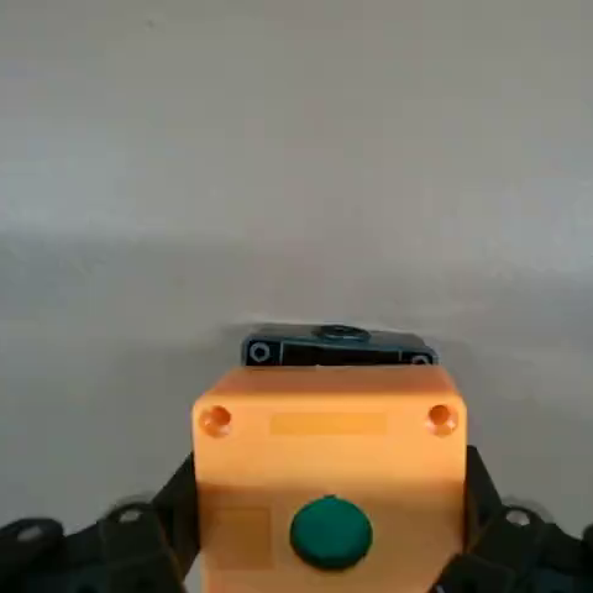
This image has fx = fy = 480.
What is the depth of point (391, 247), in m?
0.195
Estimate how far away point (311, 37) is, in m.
0.186
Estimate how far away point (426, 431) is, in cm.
12.3
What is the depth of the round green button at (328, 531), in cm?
12.6
